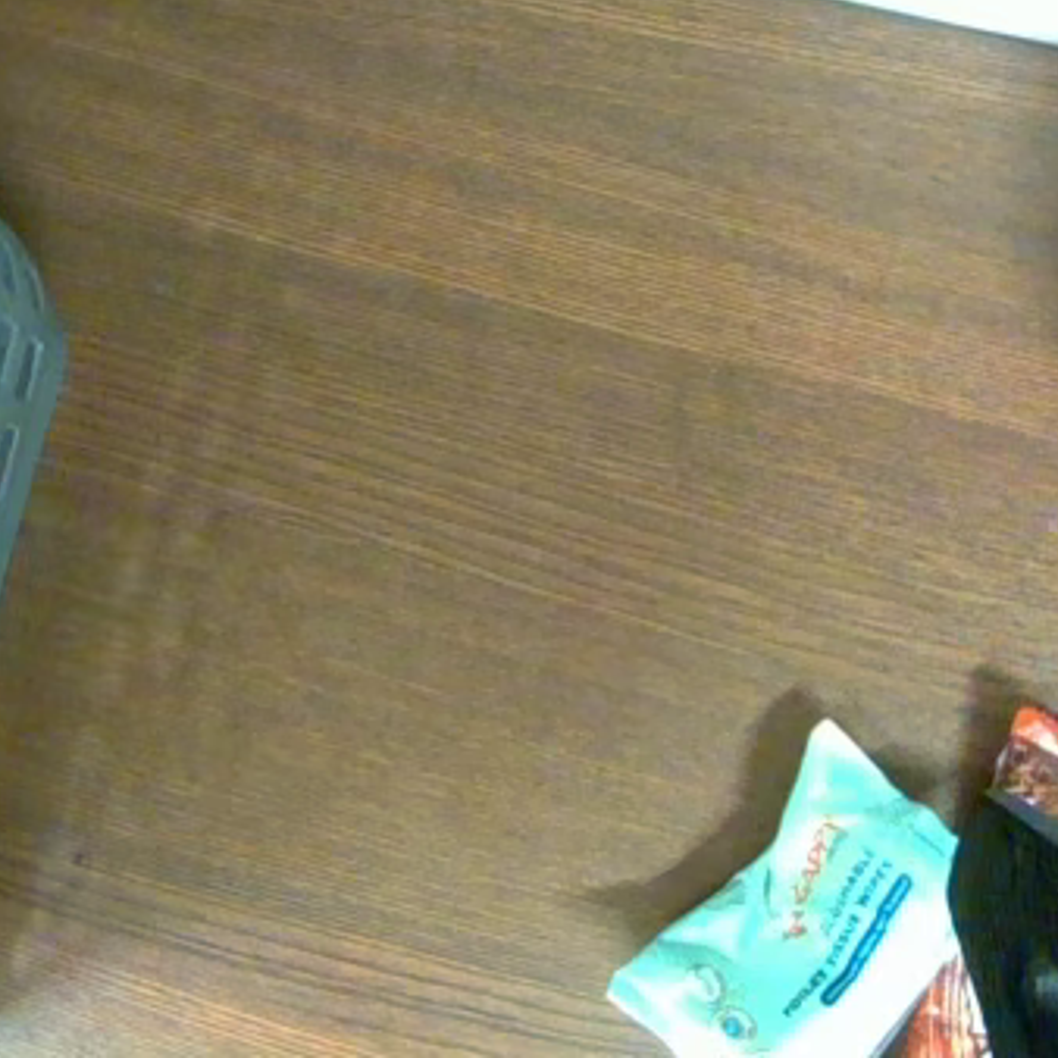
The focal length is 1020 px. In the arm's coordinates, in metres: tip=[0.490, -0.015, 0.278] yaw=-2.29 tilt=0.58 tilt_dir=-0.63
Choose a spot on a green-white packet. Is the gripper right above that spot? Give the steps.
Green-white packet: pixel (793, 965)
Going straight down, the gripper lands at: (499, 681)
Gap right in the image ≈ 0.100 m
Gap up in the image ≈ -0.092 m
Image right, in the arm's axes = (cos(yaw), sin(yaw)) = (cos(-2.29), sin(-2.29)) = (-0.659, -0.752)
Image up, in the arm's axes = (-sin(yaw), cos(yaw)) = (0.752, -0.659)
Move = gap right · image right + gap up · image up = 0.100 · (-0.659, -0.752) + (-0.092) · (0.752, -0.659) = (-0.135, -0.015) m
Goal = tip + move = (0.490, -0.015) + (-0.135, -0.015) = (0.355, -0.030) m
Length of the move = √((-0.135)² + (-0.015)²) = 0.136 m
Lined up (within 0.02 m)? 0.136 ≥ 0.02, so no
